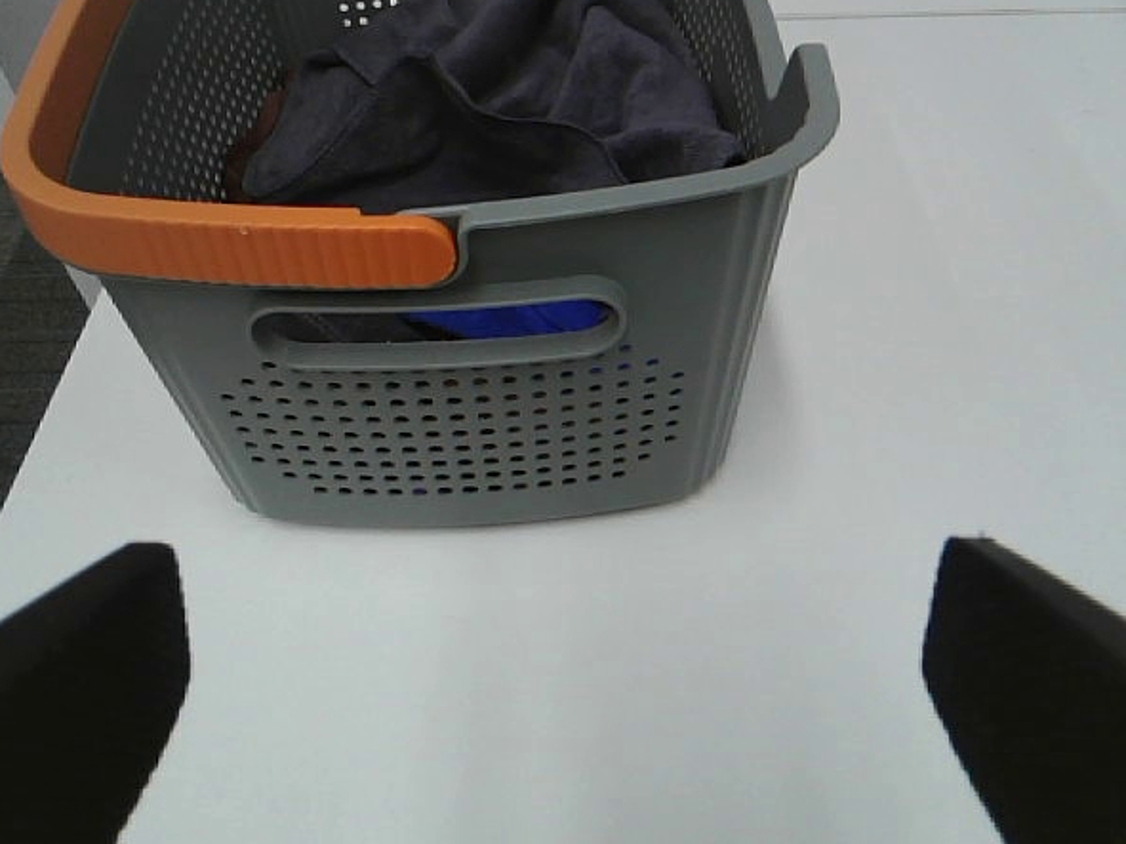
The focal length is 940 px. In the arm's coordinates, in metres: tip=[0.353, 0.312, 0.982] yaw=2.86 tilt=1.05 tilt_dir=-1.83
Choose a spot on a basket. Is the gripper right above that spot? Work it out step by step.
Basket: at (505, 422)
Going straight down, the gripper lands: below the image
Error right in the image: about -0.024 m
Error up in the image: about 0.153 m
Image right, in the arm's axes = (cos(yaw), sin(yaw)) = (cos(2.86), sin(2.86)) = (-0.961, 0.278)
Image up, in the arm's axes = (-sin(yaw), cos(yaw)) = (-0.278, -0.961)
Move = error right * image right + error up * image up = -0.024 * (-0.961, 0.278) + 0.153 * (-0.278, -0.961) = (-0.019, -0.154) m
Target = tip + move = (0.353, 0.312) + (-0.019, -0.154) = (0.334, 0.158) m
Distance to move = sqrt((-0.019)^2 + (-0.154)^2) = 0.155 m
Lined up (within 0.02 m)? 0.155 >= 0.02, so no
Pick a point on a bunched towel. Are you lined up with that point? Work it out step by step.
Bunched towel: at (524, 77)
Going straight down, the gripper lands: below the image
Error right in the image: about -0.021 m
Error up in the image: about 0.392 m
Image right, in the arm's axes = (cos(yaw), sin(yaw)) = (cos(2.86), sin(2.86)) = (-0.961, 0.278)
Image up, in the arm's axes = (-sin(yaw), cos(yaw)) = (-0.278, -0.961)
Move = error right * image right + error up * image up = -0.021 * (-0.961, 0.278) + 0.392 * (-0.278, -0.961) = (-0.089, -0.383) m
Target = tip + move = (0.353, 0.312) + (-0.089, -0.383) = (0.264, -0.071) m
Distance to move = sqrt((-0.089)^2 + (-0.383)^2) = 0.393 m
Lined up (within 0.02 m)? 0.393 >= 0.02, so no
